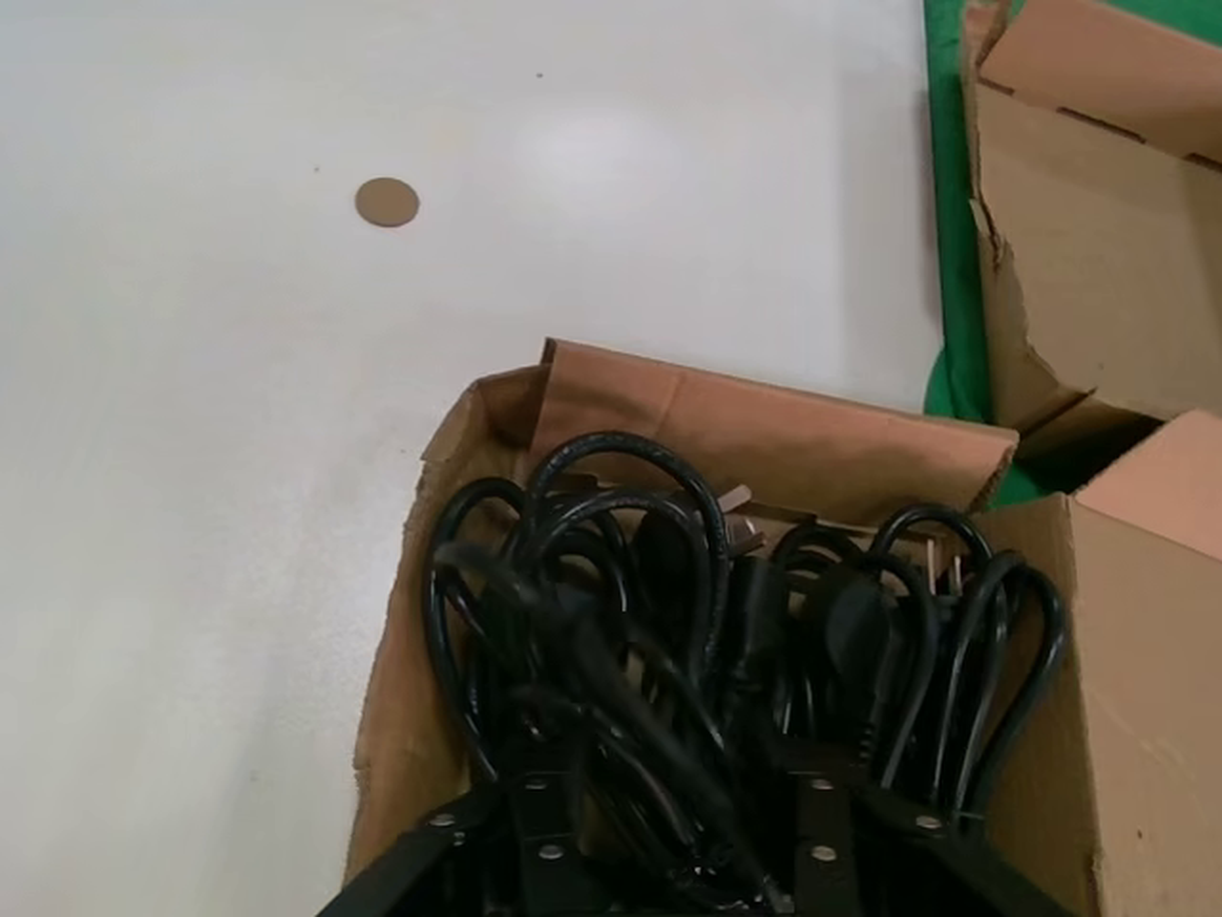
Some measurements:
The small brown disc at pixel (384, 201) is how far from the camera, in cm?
roughly 31.8 cm

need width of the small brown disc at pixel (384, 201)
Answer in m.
roughly 0.027 m

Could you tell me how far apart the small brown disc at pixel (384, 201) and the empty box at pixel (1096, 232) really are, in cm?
roughly 36.6 cm

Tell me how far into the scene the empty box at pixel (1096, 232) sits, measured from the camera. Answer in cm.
roughly 39.8 cm

